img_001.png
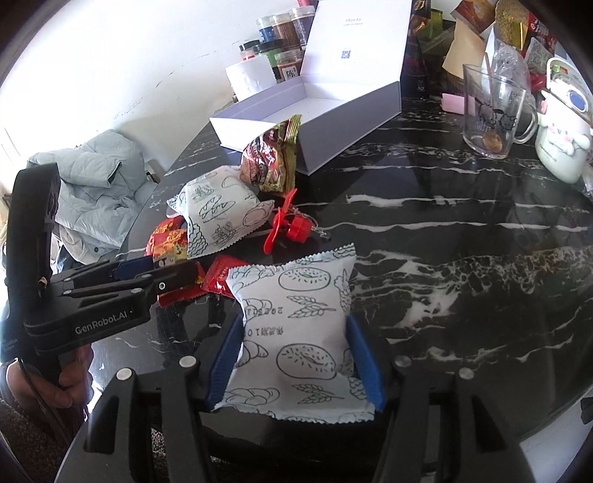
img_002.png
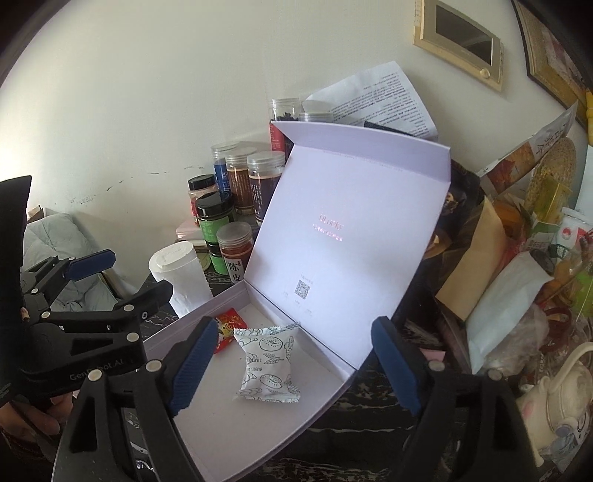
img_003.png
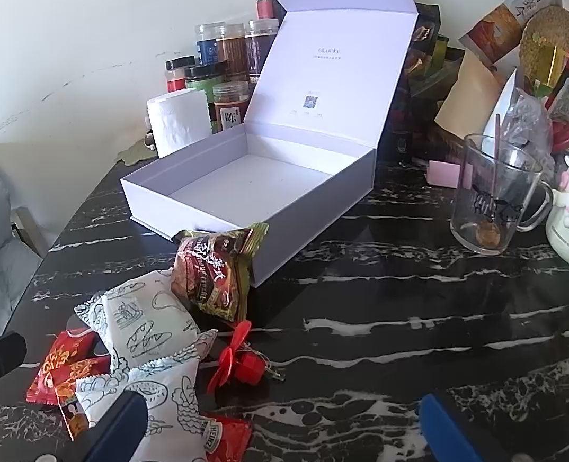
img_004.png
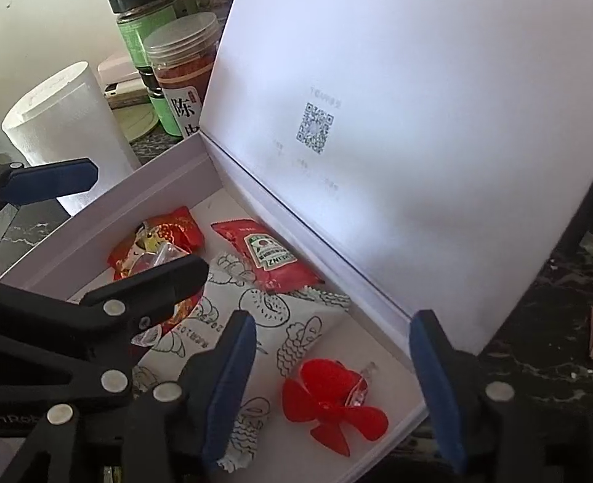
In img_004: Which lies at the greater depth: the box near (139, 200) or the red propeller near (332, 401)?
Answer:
Checking the box near (139, 200) against the red propeller near (332, 401), the farther from the camera turns out to be the box.
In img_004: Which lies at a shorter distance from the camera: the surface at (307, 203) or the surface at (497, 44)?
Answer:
Of the surface at (307, 203) and the surface at (497, 44), the lower depth value goes to the surface at (497, 44).
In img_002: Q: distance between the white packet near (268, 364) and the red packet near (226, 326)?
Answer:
Straight-line distance, the white packet near (268, 364) to the red packet near (226, 326): 10.5 cm.
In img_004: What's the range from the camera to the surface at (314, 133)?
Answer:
From the lens, the surface at (314, 133) is about 17.0 cm away.
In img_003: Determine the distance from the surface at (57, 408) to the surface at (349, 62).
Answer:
Going straight from the surface at (57, 408) to the surface at (349, 62) covers 51.6 cm.
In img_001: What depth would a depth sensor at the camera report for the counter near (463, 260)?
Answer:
The distance from the camera to the counter near (463, 260) is 14.0 cm.
